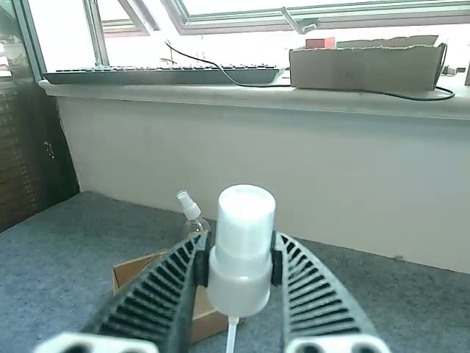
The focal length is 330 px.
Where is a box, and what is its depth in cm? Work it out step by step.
Position in the image: (397, 64)
Endpoints: (290, 67), (441, 62)
Span in the image = √((441 - 290)² + (67 - 62)²) = 151 px
Actual span ≈ 17.7 cm
Depth = focal length × actual span / span in the image = 330 × 17.7 / 151 = 38.7 cm
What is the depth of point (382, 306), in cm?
44.6
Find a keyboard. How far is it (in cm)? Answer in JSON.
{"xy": [250, 73], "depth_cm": 48.6}
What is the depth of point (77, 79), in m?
0.620
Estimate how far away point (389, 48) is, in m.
0.384
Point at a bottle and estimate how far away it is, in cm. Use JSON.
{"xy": [196, 226], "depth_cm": 47.5}
